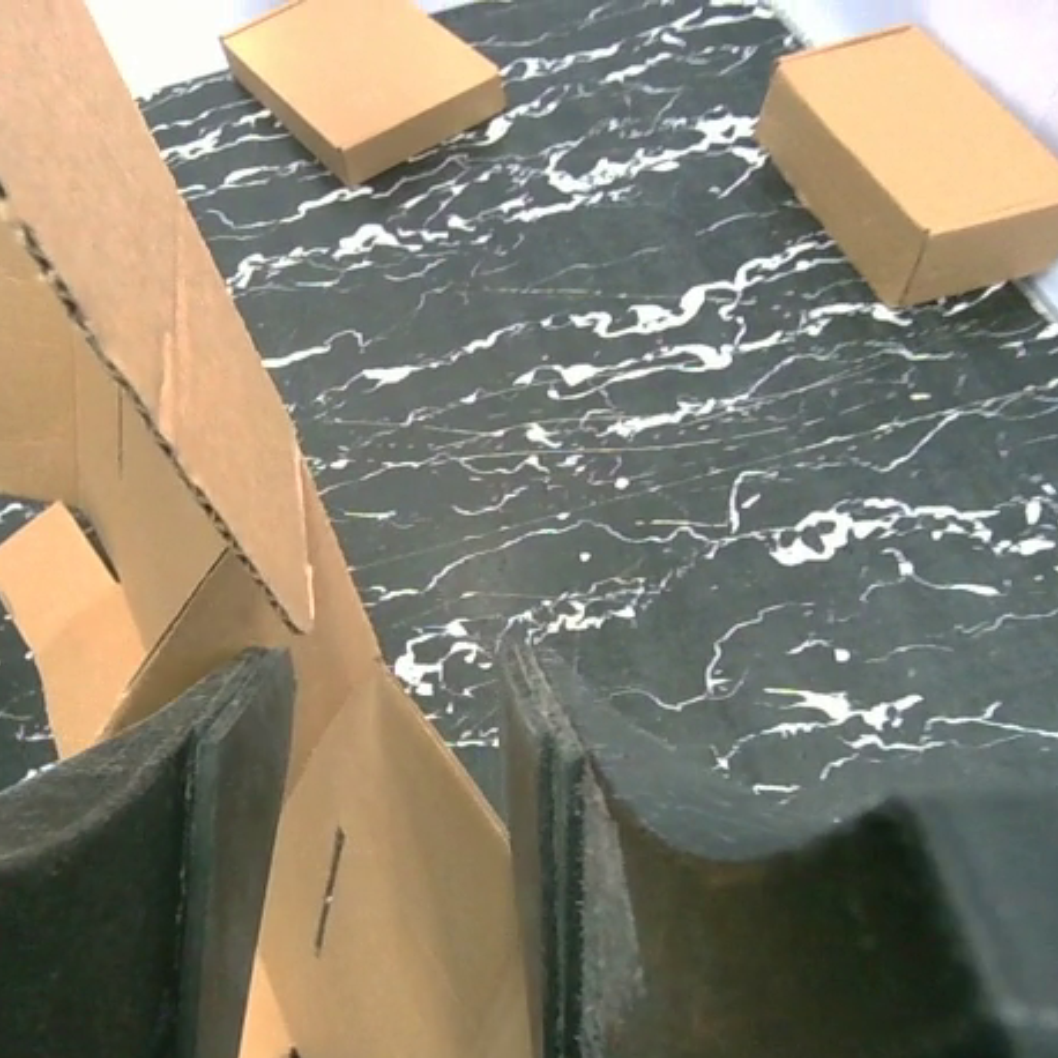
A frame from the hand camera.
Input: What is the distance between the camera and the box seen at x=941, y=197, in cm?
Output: about 48.1 cm
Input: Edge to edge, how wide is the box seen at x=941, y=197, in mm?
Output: about 116 mm
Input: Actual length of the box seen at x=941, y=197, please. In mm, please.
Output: about 196 mm
